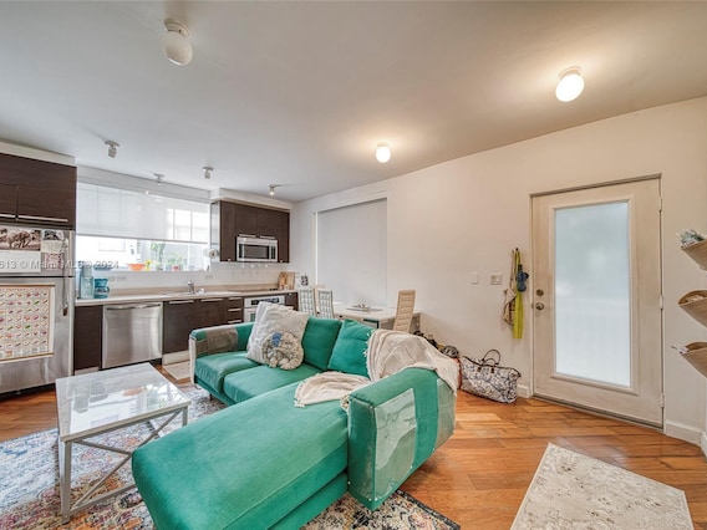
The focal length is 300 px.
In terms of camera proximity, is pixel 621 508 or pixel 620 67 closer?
pixel 621 508

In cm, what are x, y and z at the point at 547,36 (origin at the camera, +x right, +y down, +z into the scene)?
(110, -130, 169)

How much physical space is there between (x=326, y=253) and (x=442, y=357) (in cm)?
369

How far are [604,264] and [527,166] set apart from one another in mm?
1179

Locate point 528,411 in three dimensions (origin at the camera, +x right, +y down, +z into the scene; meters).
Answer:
(1.61, 1.34, 2.74)

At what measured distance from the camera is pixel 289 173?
4172mm

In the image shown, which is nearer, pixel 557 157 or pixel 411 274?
pixel 557 157

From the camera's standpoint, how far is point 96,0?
4.85ft

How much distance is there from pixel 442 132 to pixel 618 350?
2.52m

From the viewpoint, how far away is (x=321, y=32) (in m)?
1.68

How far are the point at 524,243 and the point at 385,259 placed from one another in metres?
1.95

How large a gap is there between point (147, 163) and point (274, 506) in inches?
161

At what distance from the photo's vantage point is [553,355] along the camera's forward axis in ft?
9.60

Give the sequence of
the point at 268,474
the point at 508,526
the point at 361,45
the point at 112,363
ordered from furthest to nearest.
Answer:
1. the point at 112,363
2. the point at 361,45
3. the point at 508,526
4. the point at 268,474

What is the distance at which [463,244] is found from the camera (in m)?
3.52

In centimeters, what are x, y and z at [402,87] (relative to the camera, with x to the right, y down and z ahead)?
(36, -130, 219)

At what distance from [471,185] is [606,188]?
1.23m

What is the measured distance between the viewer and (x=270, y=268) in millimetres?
5963

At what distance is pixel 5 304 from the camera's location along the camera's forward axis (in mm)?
3028

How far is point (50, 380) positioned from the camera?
3.27 m

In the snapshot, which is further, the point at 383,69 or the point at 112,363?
the point at 112,363

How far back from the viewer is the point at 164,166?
3863mm

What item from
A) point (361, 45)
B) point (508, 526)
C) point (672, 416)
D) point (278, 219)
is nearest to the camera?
point (508, 526)
